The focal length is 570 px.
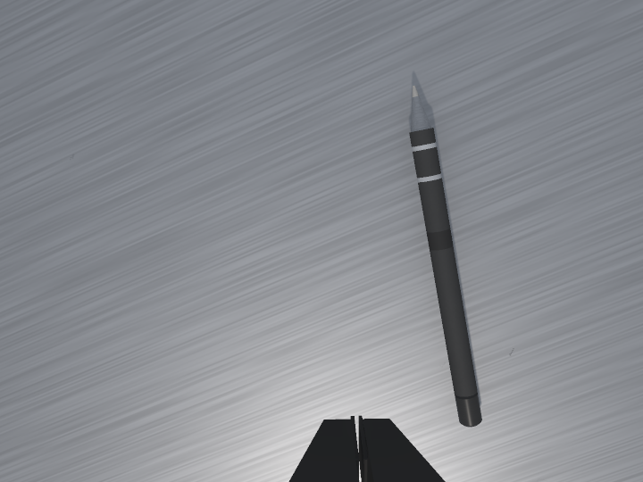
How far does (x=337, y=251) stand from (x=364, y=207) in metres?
0.020

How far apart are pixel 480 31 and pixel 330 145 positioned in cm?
6.5

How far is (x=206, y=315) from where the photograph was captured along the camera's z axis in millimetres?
223

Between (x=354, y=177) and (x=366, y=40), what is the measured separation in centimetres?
4.8

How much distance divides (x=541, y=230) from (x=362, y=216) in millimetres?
66

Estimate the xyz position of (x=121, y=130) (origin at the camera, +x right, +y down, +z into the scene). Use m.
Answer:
(-0.075, -0.041, 0.213)

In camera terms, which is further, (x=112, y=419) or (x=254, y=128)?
(x=112, y=419)

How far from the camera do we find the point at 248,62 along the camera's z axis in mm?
206

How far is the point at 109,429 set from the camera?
23.4 cm

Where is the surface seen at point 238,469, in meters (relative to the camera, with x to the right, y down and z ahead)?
(-0.034, 0.094, 0.234)

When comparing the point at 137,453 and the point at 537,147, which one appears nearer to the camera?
the point at 537,147

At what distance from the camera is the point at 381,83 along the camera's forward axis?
20.4 cm

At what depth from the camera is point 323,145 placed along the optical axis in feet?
0.687

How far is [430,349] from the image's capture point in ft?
0.722

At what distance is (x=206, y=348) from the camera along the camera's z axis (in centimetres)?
22.5

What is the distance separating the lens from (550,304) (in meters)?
0.214
